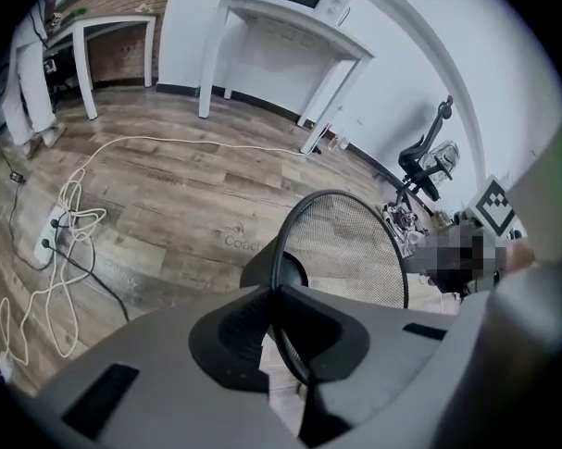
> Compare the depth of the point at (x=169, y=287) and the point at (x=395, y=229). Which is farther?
point at (x=395, y=229)
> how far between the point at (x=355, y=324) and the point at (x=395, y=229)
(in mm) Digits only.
1312
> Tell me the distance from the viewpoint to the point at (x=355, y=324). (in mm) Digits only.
54
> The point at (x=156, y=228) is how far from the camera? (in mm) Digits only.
363
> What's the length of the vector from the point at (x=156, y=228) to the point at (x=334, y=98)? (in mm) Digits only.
1044
